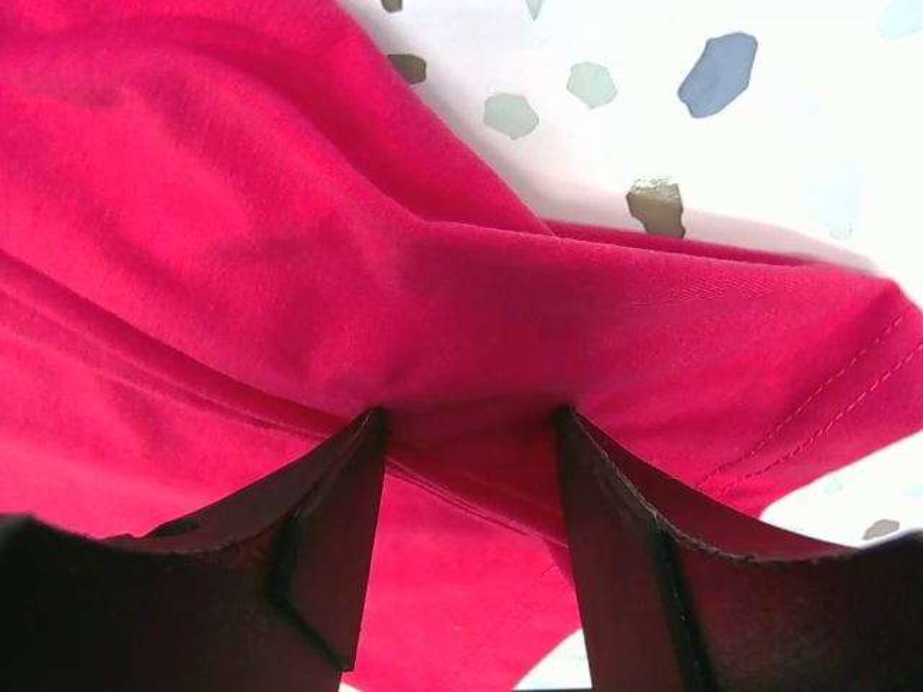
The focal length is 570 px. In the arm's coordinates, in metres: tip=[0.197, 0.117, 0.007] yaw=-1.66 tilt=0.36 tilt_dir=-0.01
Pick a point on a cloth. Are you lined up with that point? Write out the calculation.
Cloth: pixel (257, 251)
Going straight down, the gripper lands at: (467, 423)
Gap right in the picture ≈ -0.045 m
Gap up in the picture ≈ 0.049 m
Picture right, in the arm's axes = (cos(yaw), sin(yaw)) = (cos(-1.66), sin(-1.66)) = (-0.089, -0.996)
Picture up, in the arm's axes = (-sin(yaw), cos(yaw)) = (0.996, -0.089)
Move = gap right * picture right + gap up * picture up = -0.045 * (-0.089, -0.996) + 0.049 * (0.996, -0.089) = (0.053, 0.040) m
Target = tip + move = (0.197, 0.117) + (0.053, 0.040) = (0.250, 0.157) m
Length of the move = sqrt(0.053^2 + 0.040^2) = 0.066 m
Lined up (within 0.02 m)? 0.066 >= 0.02, so no
